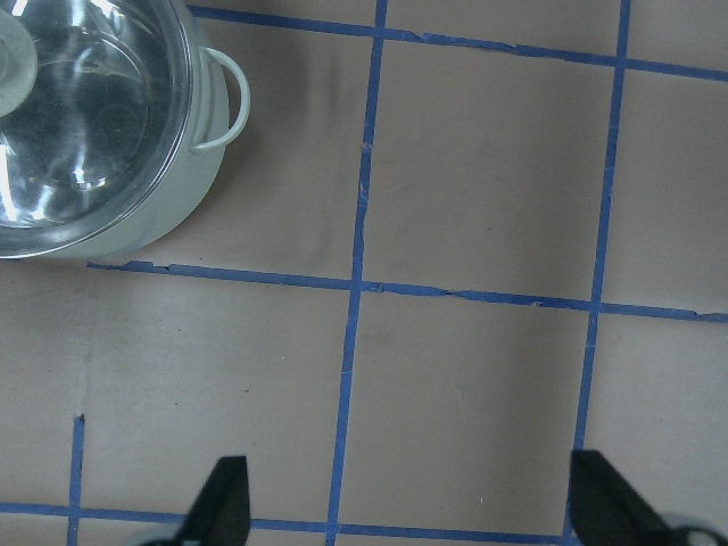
With respect to the gripper tips, the lateral displacement of the lid seen at column 94, row 71 is 21.6 centimetres to the left.
The arm's lateral step to align the jaws with the pale loop handle seen at column 213, row 54 is 12.0 centimetres to the left.
The up/down move of the end effector in its own frame that lines it up with the pale loop handle seen at column 213, row 54 is 18.8 centimetres up.
Going by the hand-eye camera, the hand must shift toward the lid seen at column 94, row 71 up.
Looking down the gripper's axis, the fingertips are behind the lid seen at column 94, row 71 by 24.9 centimetres.
